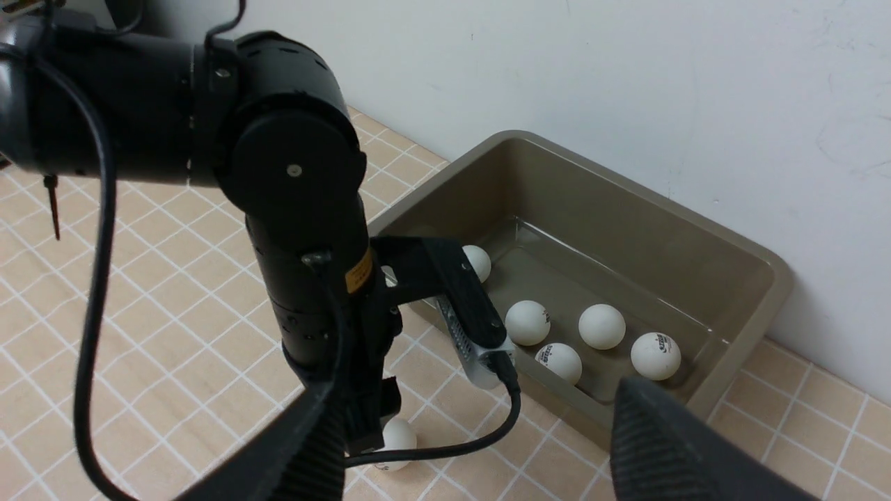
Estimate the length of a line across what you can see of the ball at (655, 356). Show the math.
Actual size ≈ 4.0 cm
Opposite edges: (631, 356), (681, 356)
Size in pixels = 681 − 631 = 50 px
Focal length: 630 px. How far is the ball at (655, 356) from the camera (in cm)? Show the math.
Distance from the camera = focal length × actual size / size in pixels = 630 × 4.0 / 50 = 50.4 cm
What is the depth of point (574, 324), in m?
0.58
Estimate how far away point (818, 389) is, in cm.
54.2
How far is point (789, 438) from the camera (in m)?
0.51
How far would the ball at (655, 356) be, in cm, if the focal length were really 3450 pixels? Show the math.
Distance from the camera = focal length × actual size / size in pixels = 3450 × 4.0 / 50 = 276.0 cm
